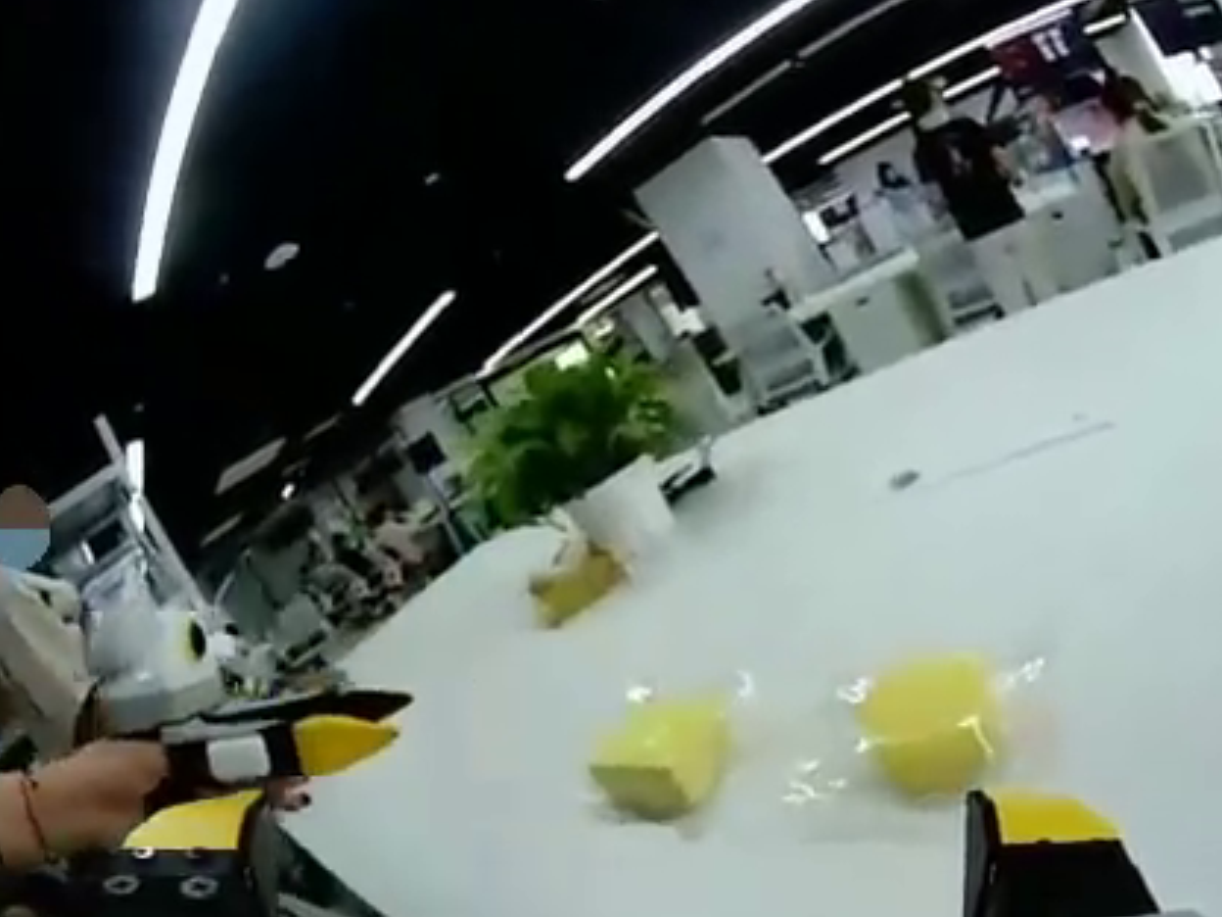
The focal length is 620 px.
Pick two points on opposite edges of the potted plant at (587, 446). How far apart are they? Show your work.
Physical span: about 25.9 cm
Edges: (489, 420), (654, 464)
Apparent span = sqrt((654 - 489)^2 + (464 - 420)^2) = 171 px
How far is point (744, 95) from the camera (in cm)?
454.9
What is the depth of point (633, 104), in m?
3.67
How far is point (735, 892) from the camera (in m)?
0.29
